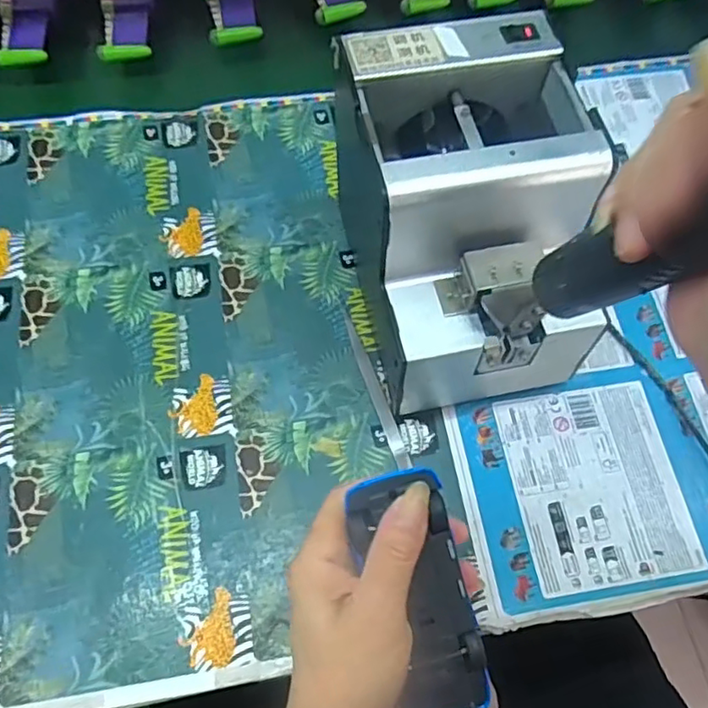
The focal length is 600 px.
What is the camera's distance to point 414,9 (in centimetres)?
58.3

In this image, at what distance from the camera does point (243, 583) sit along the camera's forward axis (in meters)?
0.35

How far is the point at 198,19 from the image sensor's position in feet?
1.98

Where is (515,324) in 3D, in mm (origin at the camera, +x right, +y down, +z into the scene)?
(93, -15, 345)

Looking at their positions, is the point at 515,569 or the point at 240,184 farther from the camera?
the point at 240,184

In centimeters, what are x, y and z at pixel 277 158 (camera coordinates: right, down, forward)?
(-6.0, -15.5, 51.6)

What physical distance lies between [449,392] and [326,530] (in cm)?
15.3

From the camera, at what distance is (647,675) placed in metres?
0.48

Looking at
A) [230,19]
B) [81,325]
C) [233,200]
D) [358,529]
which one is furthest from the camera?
[230,19]

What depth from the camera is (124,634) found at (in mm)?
338

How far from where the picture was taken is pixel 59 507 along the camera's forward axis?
0.37 m

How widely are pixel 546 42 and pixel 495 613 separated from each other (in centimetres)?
33.0

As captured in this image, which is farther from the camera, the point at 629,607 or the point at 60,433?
the point at 60,433

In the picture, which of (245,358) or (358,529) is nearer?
(358,529)

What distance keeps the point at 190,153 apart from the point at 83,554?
323mm

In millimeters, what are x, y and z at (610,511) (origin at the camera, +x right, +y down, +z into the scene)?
(166, 103, 371)

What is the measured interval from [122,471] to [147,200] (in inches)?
8.64

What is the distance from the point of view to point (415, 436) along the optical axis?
1.302 feet

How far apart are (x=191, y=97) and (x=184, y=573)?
0.44 meters

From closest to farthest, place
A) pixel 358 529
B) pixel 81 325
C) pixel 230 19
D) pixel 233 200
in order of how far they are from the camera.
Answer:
pixel 358 529
pixel 81 325
pixel 233 200
pixel 230 19

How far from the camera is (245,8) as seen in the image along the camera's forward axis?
1.882 ft

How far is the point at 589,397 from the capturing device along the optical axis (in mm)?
411

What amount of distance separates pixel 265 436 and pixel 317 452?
0.04 m
